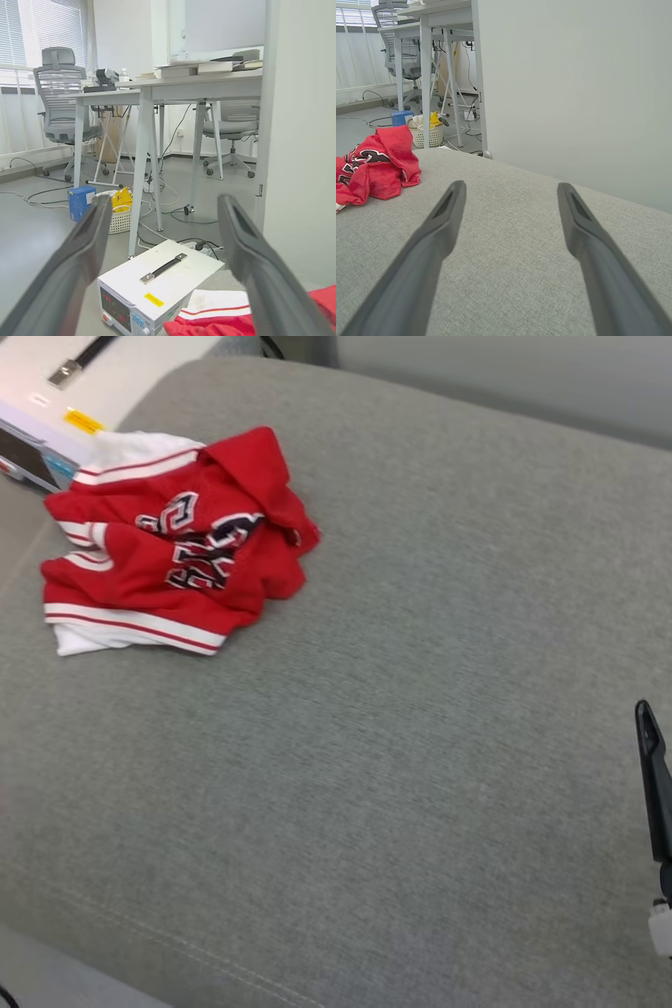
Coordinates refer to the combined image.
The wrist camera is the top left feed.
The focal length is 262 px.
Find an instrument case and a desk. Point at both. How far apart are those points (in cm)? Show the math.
Instrument case: at (160, 279), depth ≈ 79.5 cm
Desk: at (187, 83), depth ≈ 87.4 cm
Offset in the image plane ≈ 63.6 cm
Depth offset = 87.4 − 79.5 = 7.9 cm
Distance = √(offset in the image plane² + depth offset²) = √(63.6² + 7.9²) = 64.1 cm
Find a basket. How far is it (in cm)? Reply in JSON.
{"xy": [120, 218], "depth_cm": 144.2}
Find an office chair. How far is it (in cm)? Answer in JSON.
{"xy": [59, 91], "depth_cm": 227.6}
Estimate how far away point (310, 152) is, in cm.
60.1
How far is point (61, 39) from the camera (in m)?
2.838
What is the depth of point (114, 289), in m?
0.765
